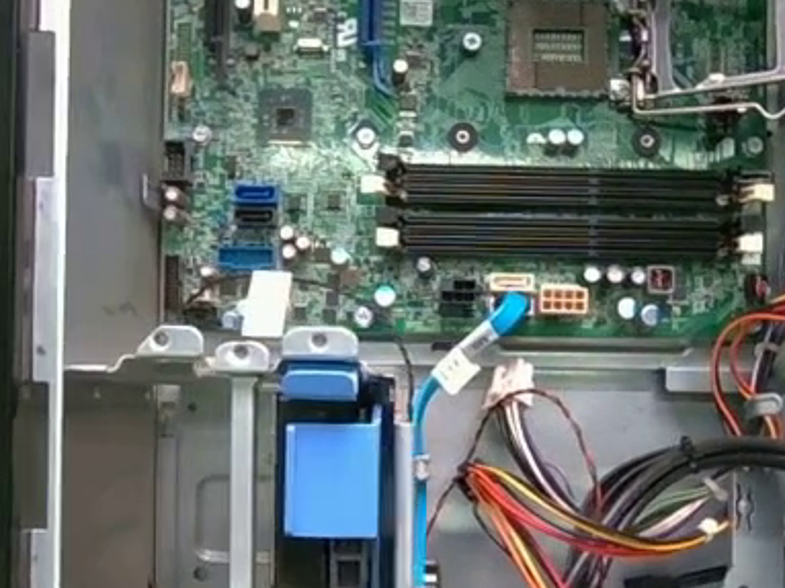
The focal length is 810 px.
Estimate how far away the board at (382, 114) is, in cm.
32.8
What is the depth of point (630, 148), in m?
0.330
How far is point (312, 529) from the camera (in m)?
0.186
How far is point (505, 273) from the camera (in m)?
0.322
